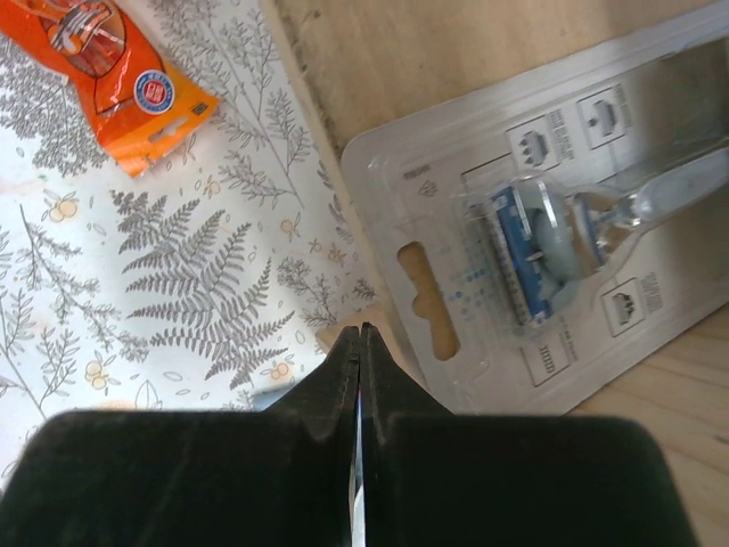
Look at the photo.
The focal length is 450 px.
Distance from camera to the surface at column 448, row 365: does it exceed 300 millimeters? no
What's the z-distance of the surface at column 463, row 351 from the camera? 132 millimeters
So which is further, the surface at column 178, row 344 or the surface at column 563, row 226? the surface at column 178, row 344
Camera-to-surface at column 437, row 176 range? 125 millimeters
